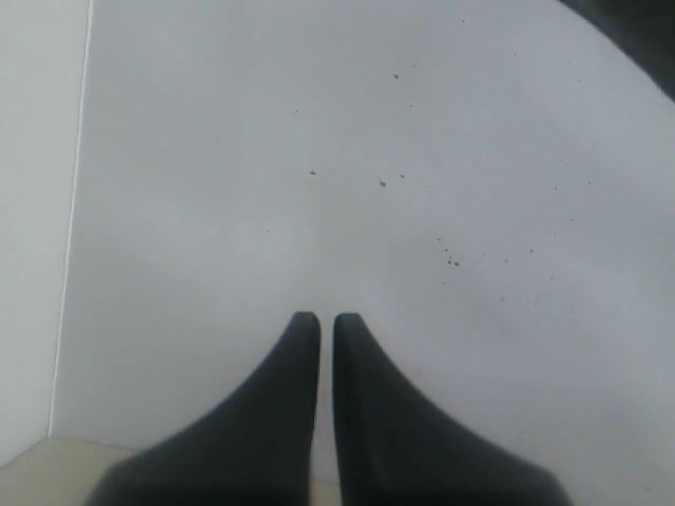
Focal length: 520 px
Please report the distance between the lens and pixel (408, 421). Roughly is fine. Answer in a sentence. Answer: It's about 7 centimeters away.
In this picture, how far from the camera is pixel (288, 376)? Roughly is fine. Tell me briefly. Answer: Roughly 8 centimeters.
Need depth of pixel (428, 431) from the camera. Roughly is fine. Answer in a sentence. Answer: It's 7 centimeters away.
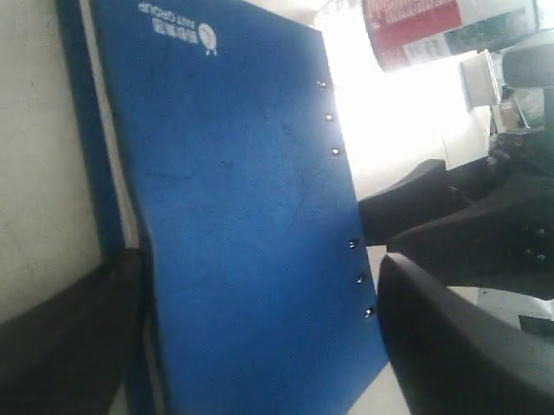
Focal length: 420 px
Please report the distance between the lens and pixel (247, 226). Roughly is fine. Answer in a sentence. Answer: It's about 13 centimeters away.
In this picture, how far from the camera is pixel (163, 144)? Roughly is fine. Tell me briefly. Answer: Roughly 12 centimeters.
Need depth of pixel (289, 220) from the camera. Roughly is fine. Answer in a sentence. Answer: It's 15 centimeters away.
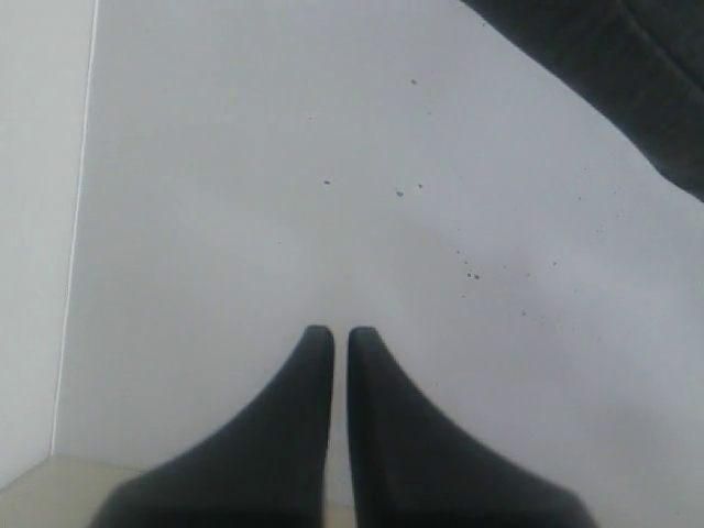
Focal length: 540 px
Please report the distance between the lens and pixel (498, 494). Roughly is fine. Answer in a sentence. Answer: It's about 6 centimeters away.
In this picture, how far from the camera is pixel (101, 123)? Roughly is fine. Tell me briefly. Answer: Roughly 61 centimeters.
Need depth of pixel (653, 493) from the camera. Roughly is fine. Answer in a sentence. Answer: It's 66 centimeters away.
